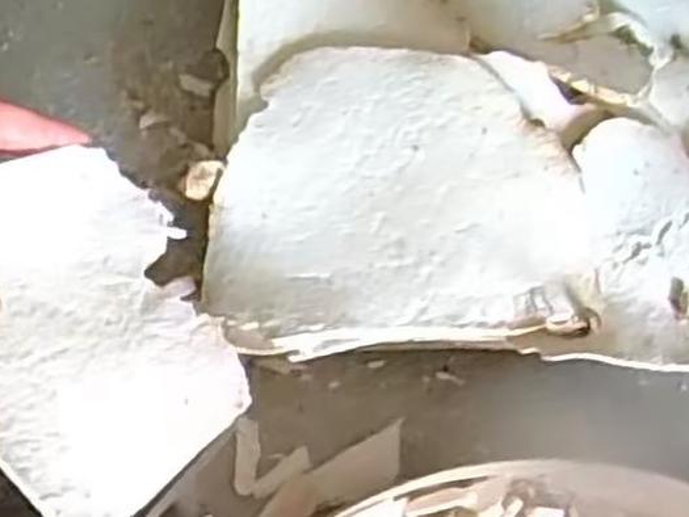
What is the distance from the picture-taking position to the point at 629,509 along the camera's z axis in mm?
367

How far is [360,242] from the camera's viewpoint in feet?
1.211

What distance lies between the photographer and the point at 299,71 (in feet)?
1.297

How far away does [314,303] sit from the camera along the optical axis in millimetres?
356

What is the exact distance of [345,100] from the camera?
1.286 feet

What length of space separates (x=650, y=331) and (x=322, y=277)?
0.134 meters

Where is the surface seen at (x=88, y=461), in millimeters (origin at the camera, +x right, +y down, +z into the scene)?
(-76, 60, 284)

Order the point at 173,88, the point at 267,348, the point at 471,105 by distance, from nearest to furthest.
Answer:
the point at 267,348, the point at 471,105, the point at 173,88

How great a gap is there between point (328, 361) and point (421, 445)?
0.050 meters

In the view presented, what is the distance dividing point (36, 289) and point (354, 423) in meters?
0.144

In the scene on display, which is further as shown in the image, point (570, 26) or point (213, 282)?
point (570, 26)

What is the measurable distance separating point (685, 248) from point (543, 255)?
0.229 feet

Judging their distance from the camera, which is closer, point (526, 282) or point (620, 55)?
point (526, 282)

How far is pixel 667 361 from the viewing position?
37.8 cm

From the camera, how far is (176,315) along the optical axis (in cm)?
32.0

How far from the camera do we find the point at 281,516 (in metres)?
0.364

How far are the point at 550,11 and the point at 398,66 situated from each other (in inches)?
3.54

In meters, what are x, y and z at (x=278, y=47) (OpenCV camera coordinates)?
(-0.028, -0.088, 0.403)

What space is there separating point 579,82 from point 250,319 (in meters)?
0.179

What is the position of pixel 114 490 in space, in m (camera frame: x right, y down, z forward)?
(-0.069, 0.069, 0.285)

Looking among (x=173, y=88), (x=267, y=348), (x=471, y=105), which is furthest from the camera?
(x=173, y=88)

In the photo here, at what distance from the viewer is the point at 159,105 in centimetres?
43.5
